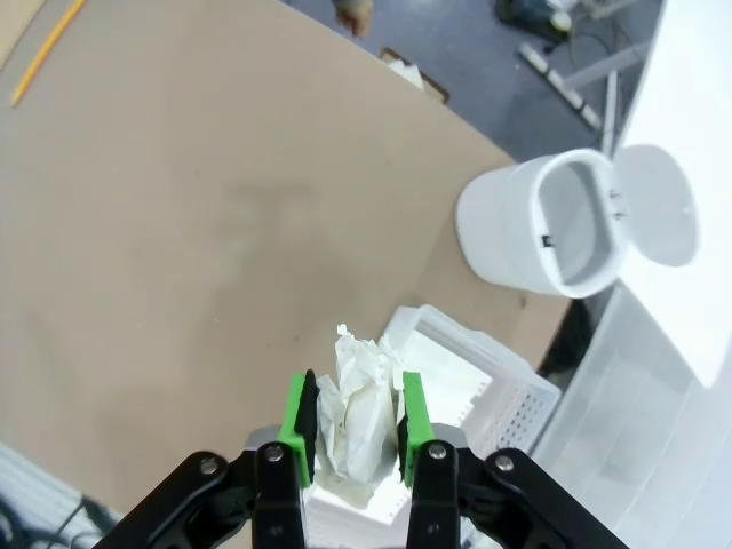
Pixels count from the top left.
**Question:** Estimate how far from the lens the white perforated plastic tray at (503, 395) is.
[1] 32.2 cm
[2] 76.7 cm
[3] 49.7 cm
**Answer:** 3

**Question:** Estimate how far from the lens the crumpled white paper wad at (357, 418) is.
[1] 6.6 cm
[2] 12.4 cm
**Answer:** 2

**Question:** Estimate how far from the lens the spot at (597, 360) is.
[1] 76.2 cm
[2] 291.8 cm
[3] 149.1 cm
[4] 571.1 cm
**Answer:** 3

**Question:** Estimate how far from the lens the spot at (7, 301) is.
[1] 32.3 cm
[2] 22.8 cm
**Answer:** 1

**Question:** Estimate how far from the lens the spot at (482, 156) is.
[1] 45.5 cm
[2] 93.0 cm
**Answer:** 1

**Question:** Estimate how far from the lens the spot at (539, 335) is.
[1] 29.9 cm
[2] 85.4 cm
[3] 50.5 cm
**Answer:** 3

